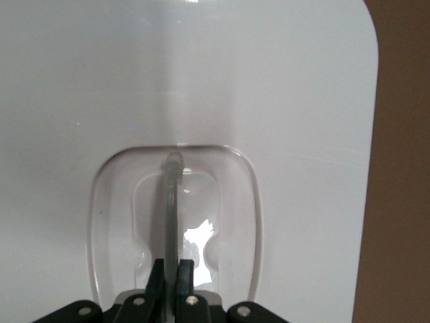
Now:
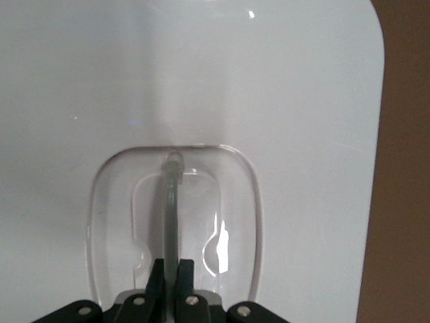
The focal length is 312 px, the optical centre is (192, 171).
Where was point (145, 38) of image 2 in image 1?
[145, 41]
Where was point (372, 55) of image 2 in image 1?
[366, 58]
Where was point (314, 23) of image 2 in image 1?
[308, 27]
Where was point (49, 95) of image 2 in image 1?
[55, 94]
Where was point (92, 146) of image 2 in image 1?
[95, 143]
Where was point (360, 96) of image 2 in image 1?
[354, 98]
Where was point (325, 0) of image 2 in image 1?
[319, 4]
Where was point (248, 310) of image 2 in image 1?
on the gripper
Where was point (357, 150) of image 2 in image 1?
[350, 150]
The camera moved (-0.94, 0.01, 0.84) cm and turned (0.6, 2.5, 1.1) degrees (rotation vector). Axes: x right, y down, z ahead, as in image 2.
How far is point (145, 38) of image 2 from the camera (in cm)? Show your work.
In image 1: (145, 41)
Lens distortion: small
Corrected for the turn = (145, 41) rotated by (-0.6, -2.5, -1.1) degrees = (129, 45)
Parallax in x = 129 - 145 = -16 px
Pixels from centre = 129 - 192 = -63 px
Depth = (focal length * move right - pixels from centre * move ahead) / parallax = (312 * (-0.94) - (-63) * 0.84) / (-16) = (-293.28 - (-52.92)) / (-16) = -240.36 / (-16) = 15.0 cm
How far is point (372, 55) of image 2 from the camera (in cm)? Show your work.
In image 1: (366, 58)
Lens distortion: small
Corrected for the turn = (366, 58) rotated by (-0.6, -2.5, -1.1) degrees = (346, 61)
Parallax in x = 346 - 372 = -26 px
Pixels from centre = 346 - 192 = 154 px
Depth = (focal length * move right - pixels from centre * move ahead) / parallax = (312 * (-0.94) - 154 * 0.84) / (-26) = (-293.28 - 129.36) / (-26) = -422.64 / (-26) = 16.3 cm
